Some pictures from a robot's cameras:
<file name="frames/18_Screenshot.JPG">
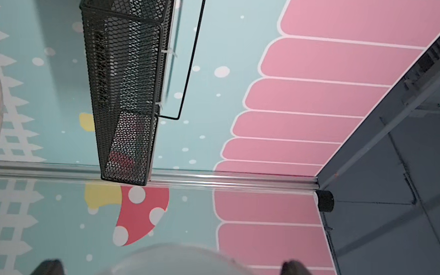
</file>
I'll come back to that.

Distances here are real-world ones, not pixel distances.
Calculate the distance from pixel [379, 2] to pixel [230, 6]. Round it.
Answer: 10 inches
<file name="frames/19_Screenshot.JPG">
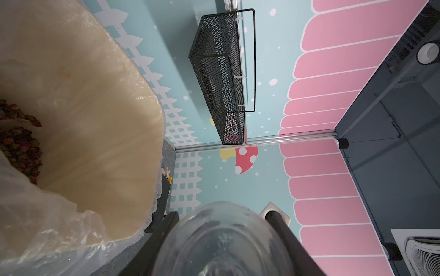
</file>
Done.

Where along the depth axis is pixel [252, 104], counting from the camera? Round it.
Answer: 27 inches
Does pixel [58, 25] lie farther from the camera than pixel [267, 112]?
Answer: no
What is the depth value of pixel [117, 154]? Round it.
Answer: 10 inches
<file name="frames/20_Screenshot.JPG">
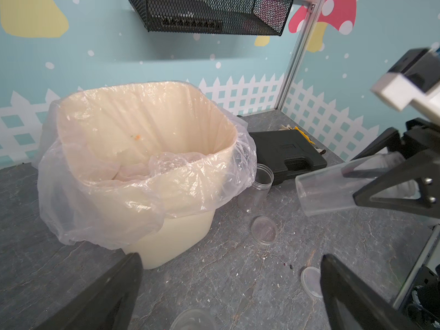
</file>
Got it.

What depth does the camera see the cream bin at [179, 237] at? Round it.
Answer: 13 inches
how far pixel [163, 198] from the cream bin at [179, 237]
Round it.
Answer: 6 inches
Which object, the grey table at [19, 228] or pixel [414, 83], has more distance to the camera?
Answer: the grey table at [19, 228]
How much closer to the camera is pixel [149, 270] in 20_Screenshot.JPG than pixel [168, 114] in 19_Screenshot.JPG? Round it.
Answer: 13 inches
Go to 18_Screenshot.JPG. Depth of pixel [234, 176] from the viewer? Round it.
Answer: 40 inches
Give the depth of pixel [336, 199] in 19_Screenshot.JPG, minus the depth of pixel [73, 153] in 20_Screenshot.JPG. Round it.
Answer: 21 inches
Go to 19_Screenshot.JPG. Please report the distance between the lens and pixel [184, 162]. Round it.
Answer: 38 inches
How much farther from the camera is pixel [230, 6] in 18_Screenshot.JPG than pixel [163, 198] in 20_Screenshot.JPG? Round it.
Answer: 13 inches
